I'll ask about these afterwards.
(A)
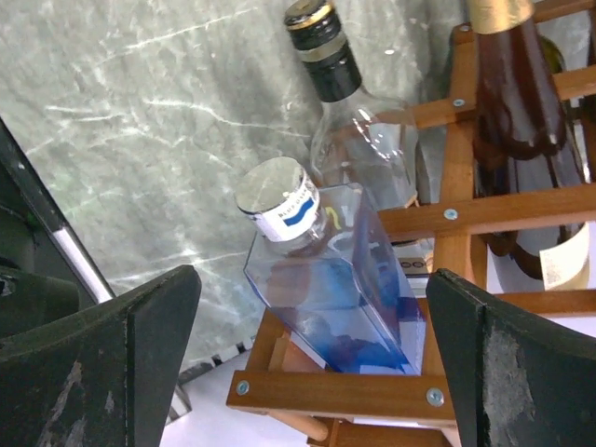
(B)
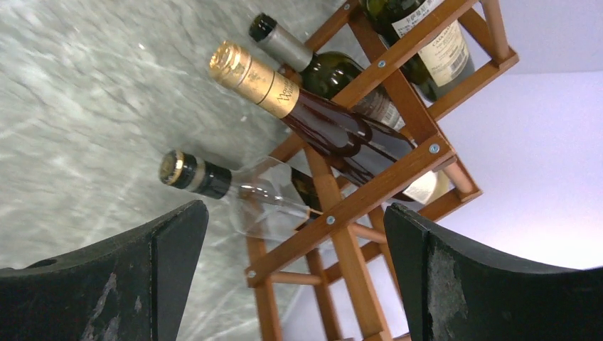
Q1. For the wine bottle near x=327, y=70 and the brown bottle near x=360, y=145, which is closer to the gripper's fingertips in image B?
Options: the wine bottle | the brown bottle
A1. the brown bottle

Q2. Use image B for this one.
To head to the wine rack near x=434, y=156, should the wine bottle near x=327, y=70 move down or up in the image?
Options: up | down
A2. down

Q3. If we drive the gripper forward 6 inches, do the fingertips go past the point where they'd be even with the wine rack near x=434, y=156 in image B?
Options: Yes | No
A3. Yes

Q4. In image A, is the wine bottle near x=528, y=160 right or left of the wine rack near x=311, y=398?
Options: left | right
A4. right

